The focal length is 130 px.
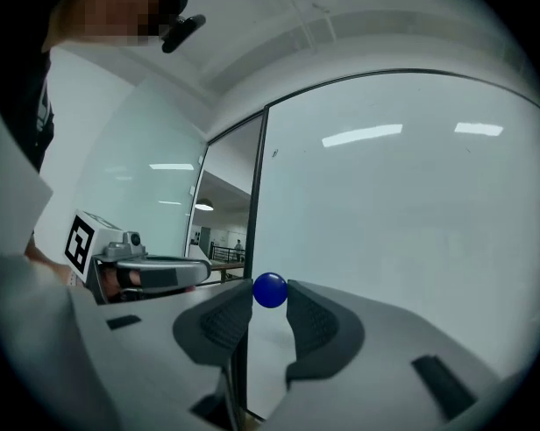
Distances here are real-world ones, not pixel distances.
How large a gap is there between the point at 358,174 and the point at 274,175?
0.158 m

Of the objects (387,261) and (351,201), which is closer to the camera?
(387,261)

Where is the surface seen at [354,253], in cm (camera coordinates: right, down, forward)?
(11.9, 5.4, 16.4)

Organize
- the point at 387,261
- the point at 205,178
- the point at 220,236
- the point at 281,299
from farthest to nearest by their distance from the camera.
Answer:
1. the point at 220,236
2. the point at 205,178
3. the point at 387,261
4. the point at 281,299

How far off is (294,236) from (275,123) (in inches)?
11.53

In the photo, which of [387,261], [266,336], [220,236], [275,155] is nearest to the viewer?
[387,261]

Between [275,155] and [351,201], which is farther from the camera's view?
[275,155]

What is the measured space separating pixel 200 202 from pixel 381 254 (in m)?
3.469

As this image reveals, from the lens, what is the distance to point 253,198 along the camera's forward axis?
0.281 meters

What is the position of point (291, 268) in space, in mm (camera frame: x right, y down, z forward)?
(35, 87, 208)

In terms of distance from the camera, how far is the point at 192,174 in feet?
3.821

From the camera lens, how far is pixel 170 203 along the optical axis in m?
0.975

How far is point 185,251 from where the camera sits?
1.098 metres

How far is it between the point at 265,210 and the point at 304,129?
20.0 centimetres

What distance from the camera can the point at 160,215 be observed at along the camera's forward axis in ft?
2.948

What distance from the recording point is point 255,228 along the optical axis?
0.862 feet

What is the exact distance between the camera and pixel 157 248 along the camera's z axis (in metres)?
0.867

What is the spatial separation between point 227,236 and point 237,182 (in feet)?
7.346

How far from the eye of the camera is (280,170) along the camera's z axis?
26.4cm

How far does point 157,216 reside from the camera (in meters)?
0.870

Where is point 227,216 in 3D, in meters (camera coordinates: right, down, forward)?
(-1.259, 0.040, 3.807)

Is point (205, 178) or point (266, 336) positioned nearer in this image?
point (266, 336)

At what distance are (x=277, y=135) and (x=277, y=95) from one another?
39.11 inches
